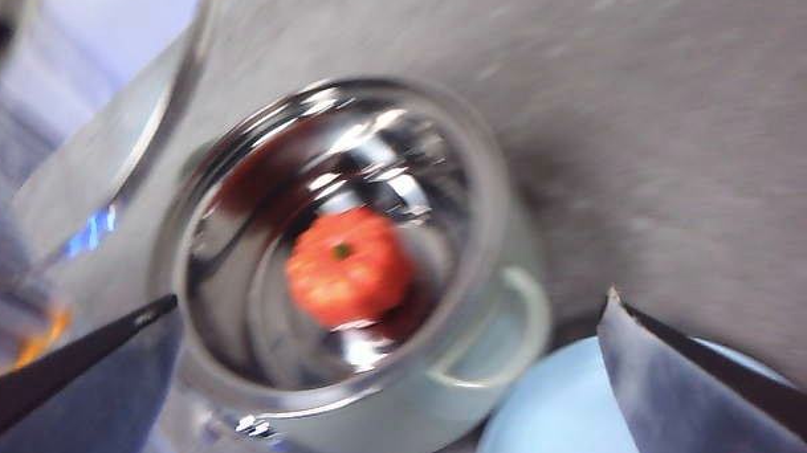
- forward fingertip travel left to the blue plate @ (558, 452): 17.0 cm
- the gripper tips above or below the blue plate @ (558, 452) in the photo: above
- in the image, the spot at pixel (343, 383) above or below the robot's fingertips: below
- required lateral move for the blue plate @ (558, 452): right
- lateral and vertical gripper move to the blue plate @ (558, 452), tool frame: right: 10.1 cm, down: 20.7 cm
